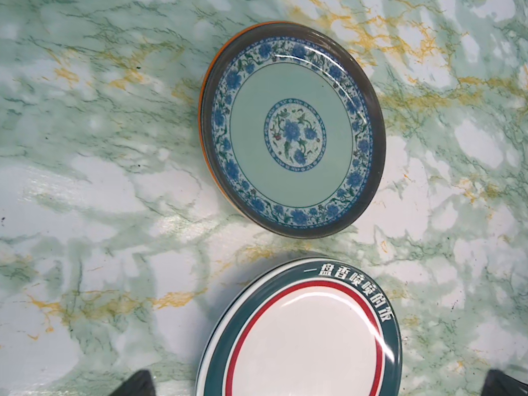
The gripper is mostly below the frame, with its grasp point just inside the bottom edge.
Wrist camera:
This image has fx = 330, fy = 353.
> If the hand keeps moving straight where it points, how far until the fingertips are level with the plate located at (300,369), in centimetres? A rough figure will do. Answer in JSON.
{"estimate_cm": 13}
